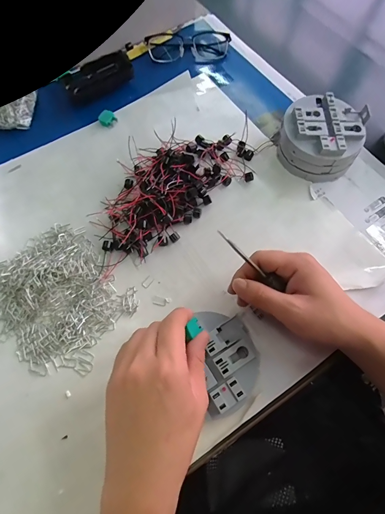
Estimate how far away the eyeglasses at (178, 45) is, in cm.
50.0
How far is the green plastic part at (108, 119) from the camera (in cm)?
44.2
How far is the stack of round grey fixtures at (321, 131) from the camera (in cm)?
39.2
